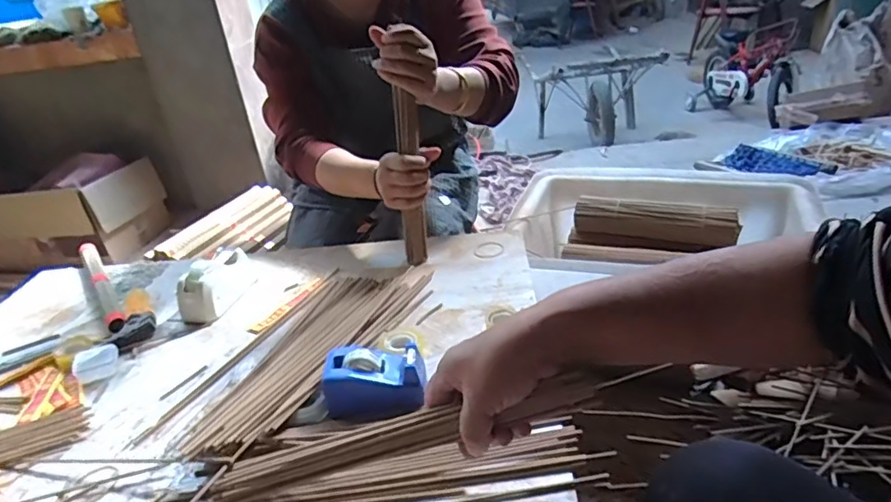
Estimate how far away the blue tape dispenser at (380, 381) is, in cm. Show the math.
Endpoints: (320, 380), (427, 380)
Real size ≈ 10.7 cm
Size in pixels = 427 − 320 = 107 px
Focal length ≈ 560 px
Distance = focal length × real size / size in pixels = 560 × 10.7 / 107 = 56.0 cm
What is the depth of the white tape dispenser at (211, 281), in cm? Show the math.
Endpoints: (180, 317), (245, 253)
Real size ≈ 12.6 cm
Size in pixels = √((245 − 180)² + (317 − 253)²) = 91 px
Distance = focal length × real size / size in pixels = 560 × 12.6 / 91 = 77.5 cm
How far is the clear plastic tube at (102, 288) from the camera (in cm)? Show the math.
Endpoints: (86, 242), (118, 331)
Real size ≈ 14.1 cm
Size in pixels = √((118 − 86)² + (331 − 242)²) = 95 px
Distance = focal length × real size / size in pixels = 560 × 14.1 / 95 = 83.1 cm
